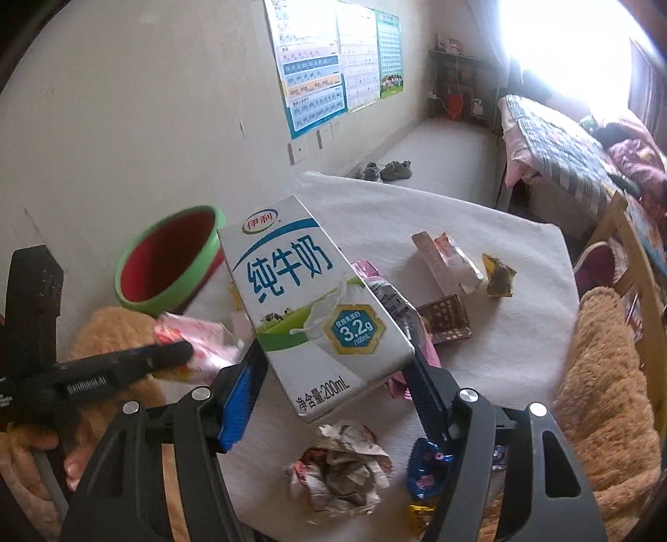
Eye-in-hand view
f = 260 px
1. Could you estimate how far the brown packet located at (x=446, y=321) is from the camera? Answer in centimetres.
Close to 24.6 centimetres.
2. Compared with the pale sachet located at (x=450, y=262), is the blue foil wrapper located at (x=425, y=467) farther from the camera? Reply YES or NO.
NO.
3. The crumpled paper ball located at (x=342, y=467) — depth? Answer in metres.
The depth is 0.159 metres.
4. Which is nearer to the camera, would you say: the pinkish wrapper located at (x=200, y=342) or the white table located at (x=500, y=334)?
Looks like the pinkish wrapper.
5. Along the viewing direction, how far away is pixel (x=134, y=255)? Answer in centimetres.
Estimated at 40.3 centimetres.
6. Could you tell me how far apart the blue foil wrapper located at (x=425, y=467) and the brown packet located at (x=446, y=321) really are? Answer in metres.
Somewhere around 0.147 metres.
